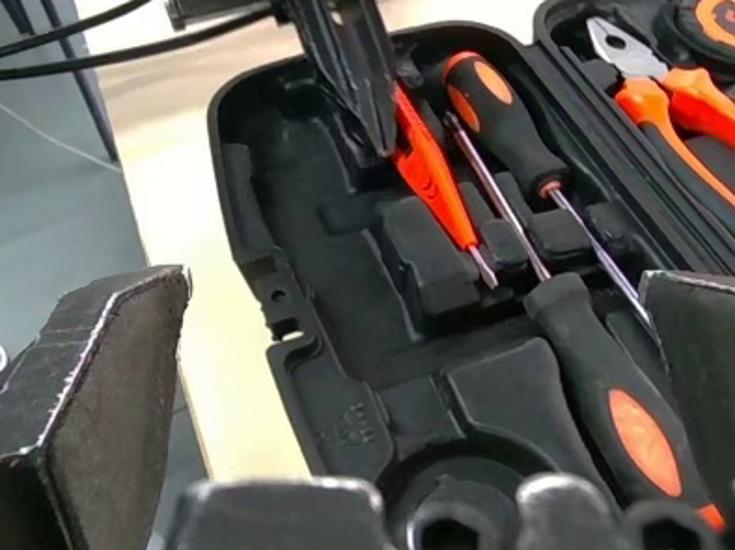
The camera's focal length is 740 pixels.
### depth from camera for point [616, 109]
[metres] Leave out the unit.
0.287

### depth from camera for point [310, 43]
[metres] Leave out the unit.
0.284

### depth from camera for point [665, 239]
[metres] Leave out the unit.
0.254

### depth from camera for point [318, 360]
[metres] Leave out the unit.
0.233

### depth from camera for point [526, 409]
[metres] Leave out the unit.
0.224

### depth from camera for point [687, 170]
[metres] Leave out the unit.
0.267

